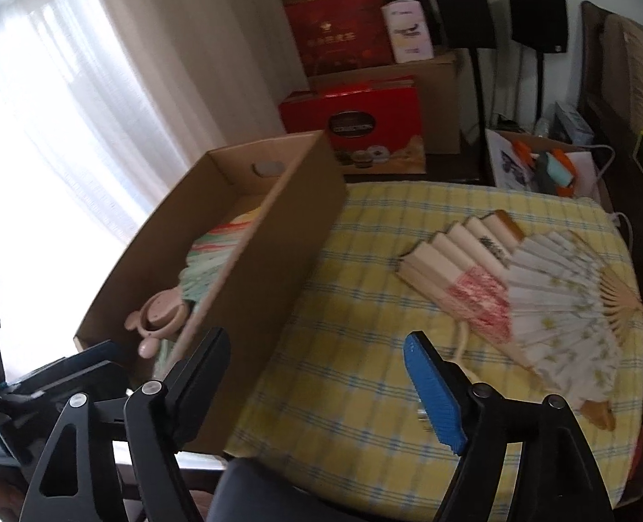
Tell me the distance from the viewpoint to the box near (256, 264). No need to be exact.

10 inches

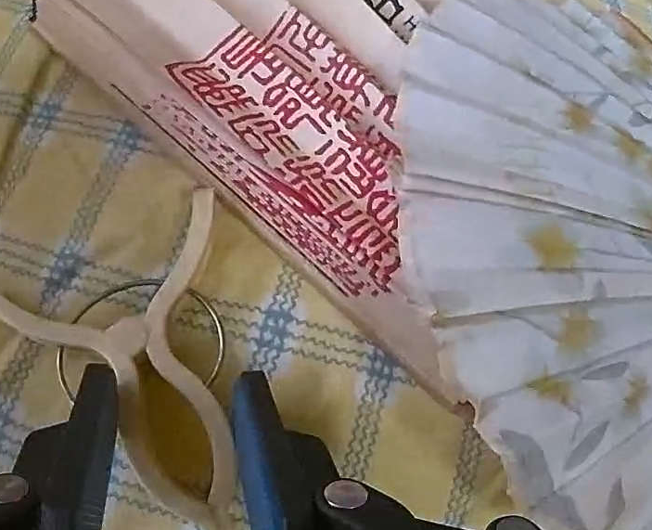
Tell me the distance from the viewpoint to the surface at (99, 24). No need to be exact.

6 inches

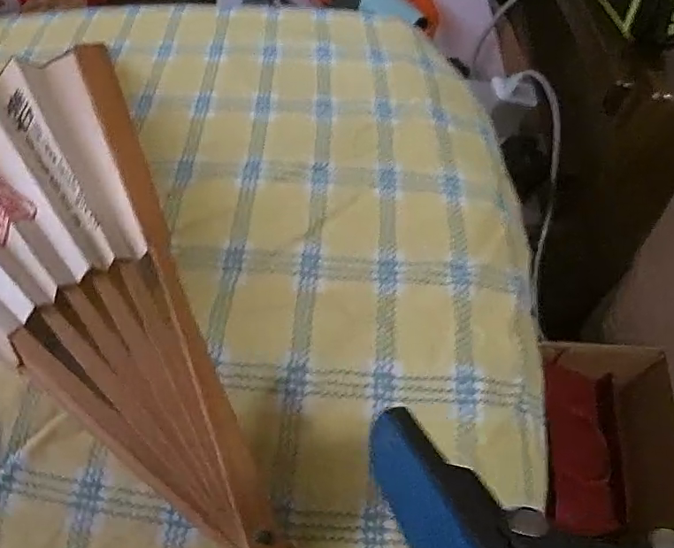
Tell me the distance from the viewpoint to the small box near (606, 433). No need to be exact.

17 inches

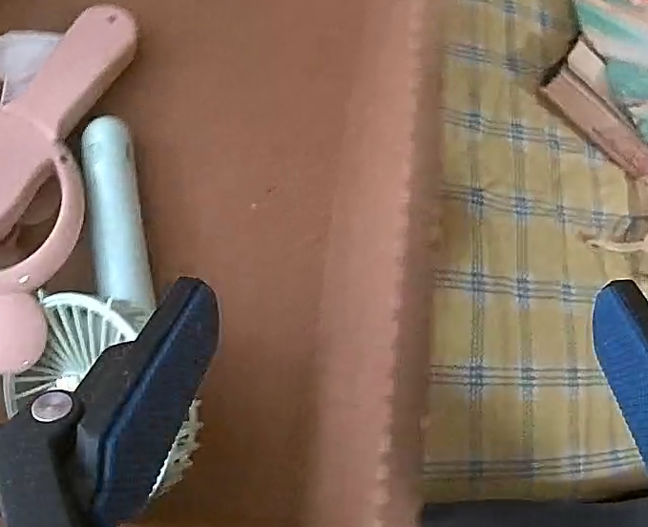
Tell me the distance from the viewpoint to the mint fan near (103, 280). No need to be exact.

9 inches

